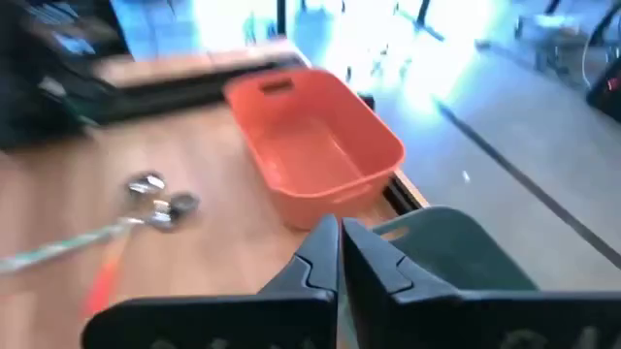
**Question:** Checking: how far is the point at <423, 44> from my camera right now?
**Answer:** Around 106.0 in

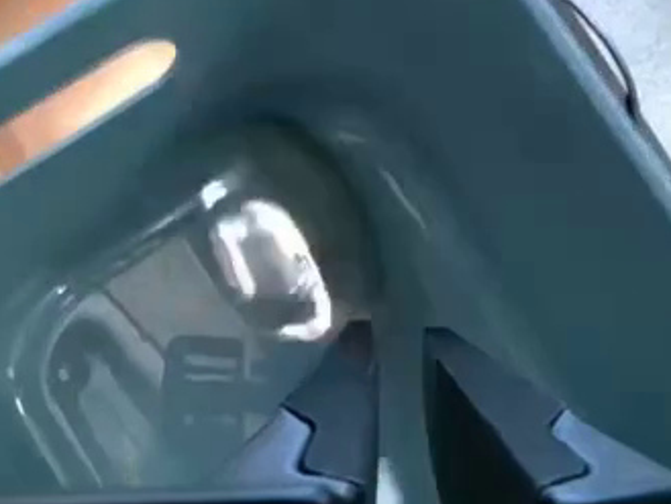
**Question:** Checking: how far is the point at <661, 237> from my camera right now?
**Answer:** Around 3.8 in

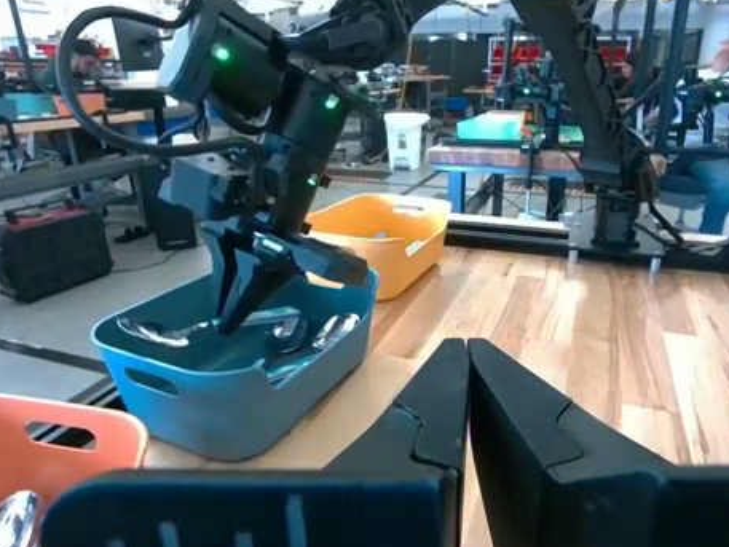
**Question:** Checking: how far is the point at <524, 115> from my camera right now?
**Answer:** Around 80.4 in

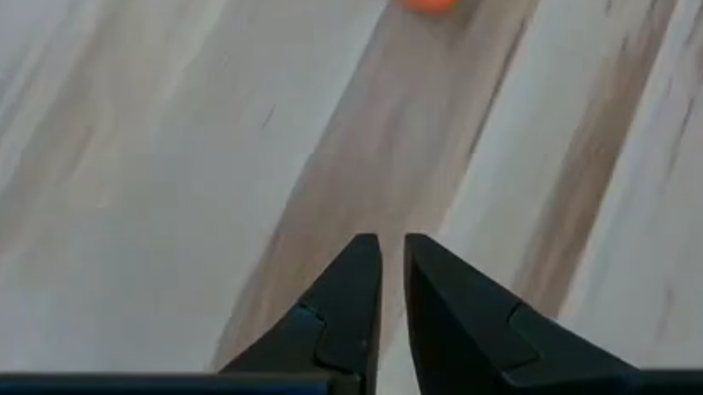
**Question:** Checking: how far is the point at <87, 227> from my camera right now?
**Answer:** Around 5.9 in

